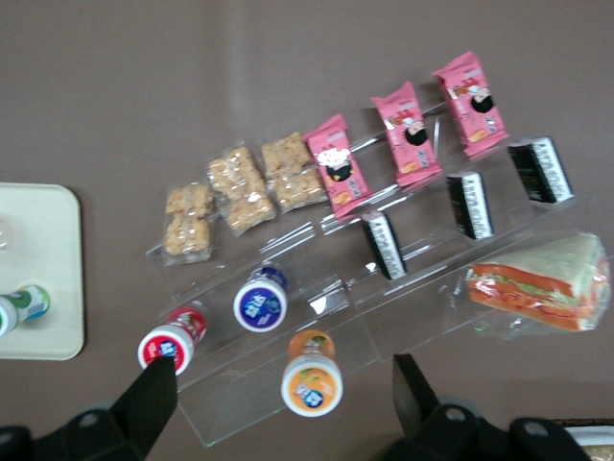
Query: If a pointer moved straight across the picture from left to right, would it pass the green gum before the orange-lidded bottle at (313,382)?
Result: Yes.
Query: If someone pokes the right side of the orange-lidded bottle at (313,382) from the camera's perspective, does it slide farther or closer with respect to the green gum?
Result: Closer.
Query: If this image were split down the middle into two tiles, which tile would lack the part of the tray at (43,239), left or right?
Result: Right.
Query: In top-left-origin pixel coordinates, would checking whether the y of the orange-lidded bottle at (313,382) is below the y of the green gum numerically return true?
Result: No.
Query: Comparing closeness to the camera, which of these claims is a mistake: the green gum is nearer or the orange-lidded bottle at (313,382) is nearer?
Result: The green gum is nearer.
Query: If the camera fired its flash, would the orange-lidded bottle at (313,382) catch less of that light than the green gum?
Result: No.
